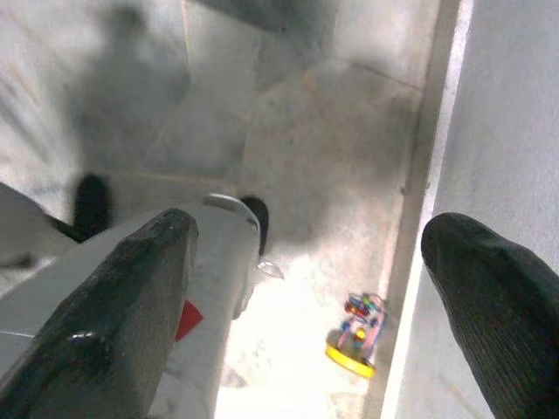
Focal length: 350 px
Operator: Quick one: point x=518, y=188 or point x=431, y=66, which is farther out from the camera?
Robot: Point x=431, y=66.
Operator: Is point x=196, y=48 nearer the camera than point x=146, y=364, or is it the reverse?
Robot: Point x=146, y=364.
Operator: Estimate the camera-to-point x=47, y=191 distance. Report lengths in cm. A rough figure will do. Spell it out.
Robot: Sixty-two centimetres.
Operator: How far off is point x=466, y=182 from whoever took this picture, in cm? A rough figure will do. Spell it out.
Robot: Forty-seven centimetres.
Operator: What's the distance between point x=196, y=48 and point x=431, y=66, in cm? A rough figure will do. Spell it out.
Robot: Forty centimetres.
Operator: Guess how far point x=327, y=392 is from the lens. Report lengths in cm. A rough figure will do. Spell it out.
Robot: Sixty-five centimetres.
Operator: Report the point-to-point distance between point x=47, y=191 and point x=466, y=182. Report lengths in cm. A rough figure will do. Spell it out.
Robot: Sixty-seven centimetres.
